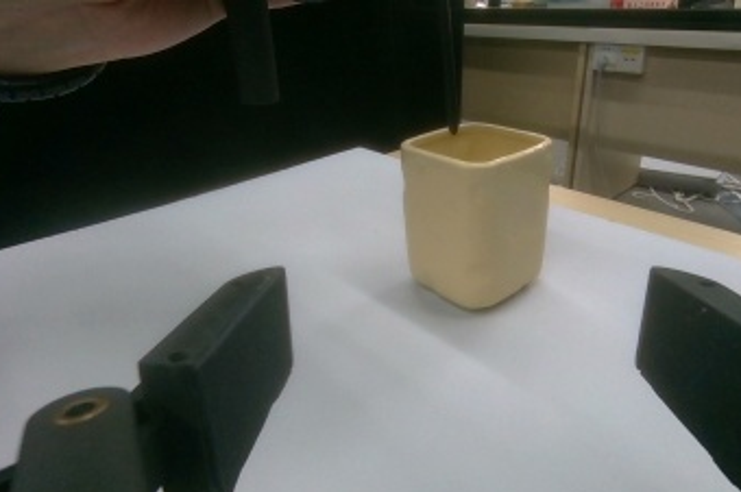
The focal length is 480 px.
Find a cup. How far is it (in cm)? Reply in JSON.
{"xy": [476, 170], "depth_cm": 28.0}
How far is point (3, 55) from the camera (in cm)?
23.5
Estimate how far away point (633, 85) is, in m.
1.52
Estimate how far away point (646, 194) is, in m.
2.07
